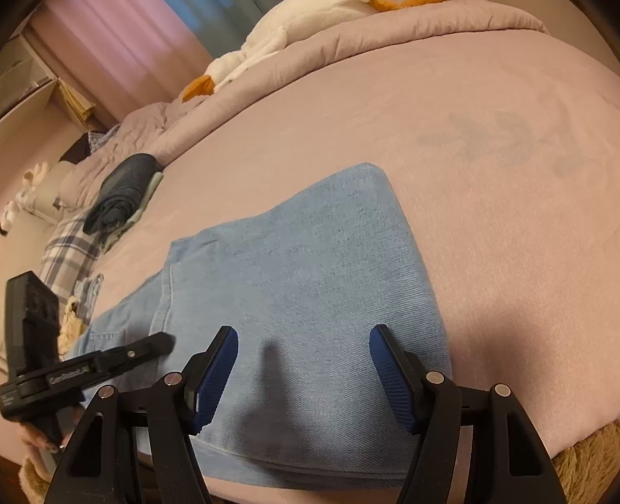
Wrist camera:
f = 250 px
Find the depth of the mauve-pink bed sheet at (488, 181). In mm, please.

135 mm.

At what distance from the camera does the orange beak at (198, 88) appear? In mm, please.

644 mm.

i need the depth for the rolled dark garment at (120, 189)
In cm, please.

46.7 cm.

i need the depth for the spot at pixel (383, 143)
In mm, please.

207 mm.

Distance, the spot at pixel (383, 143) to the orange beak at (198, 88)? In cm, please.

76.8 cm.

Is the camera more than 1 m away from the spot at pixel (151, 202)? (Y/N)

N.

